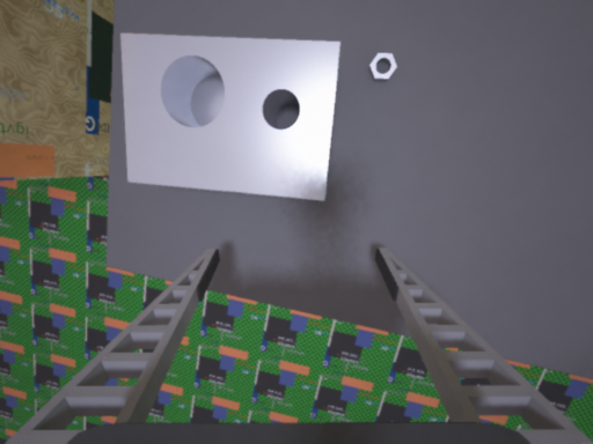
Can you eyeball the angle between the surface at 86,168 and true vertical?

0 deg

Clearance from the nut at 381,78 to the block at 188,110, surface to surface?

0.7 in

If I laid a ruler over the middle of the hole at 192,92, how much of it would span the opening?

1.3 in

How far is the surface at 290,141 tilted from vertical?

90 deg

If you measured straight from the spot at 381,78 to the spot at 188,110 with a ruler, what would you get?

4.5 in

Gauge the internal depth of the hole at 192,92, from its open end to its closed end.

1.2 in

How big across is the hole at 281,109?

0.8 in

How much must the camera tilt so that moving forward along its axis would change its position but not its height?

76 deg

